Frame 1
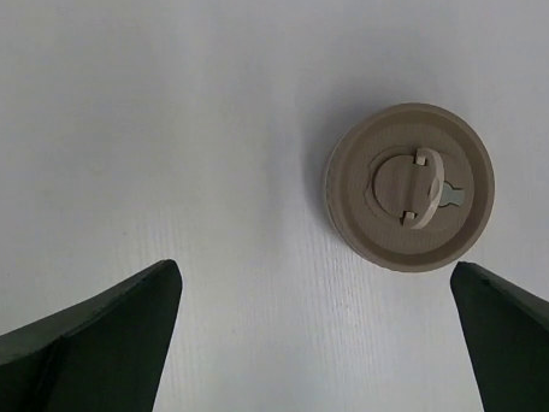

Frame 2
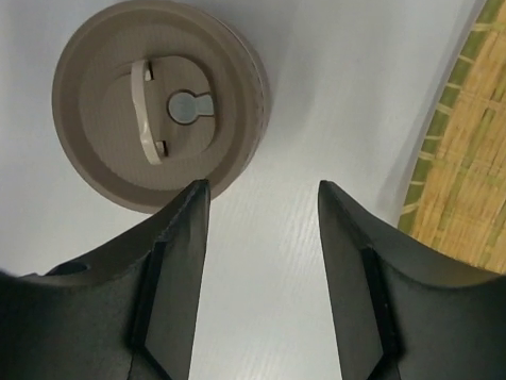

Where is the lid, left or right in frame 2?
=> Left.
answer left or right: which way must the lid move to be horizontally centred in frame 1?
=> Left.
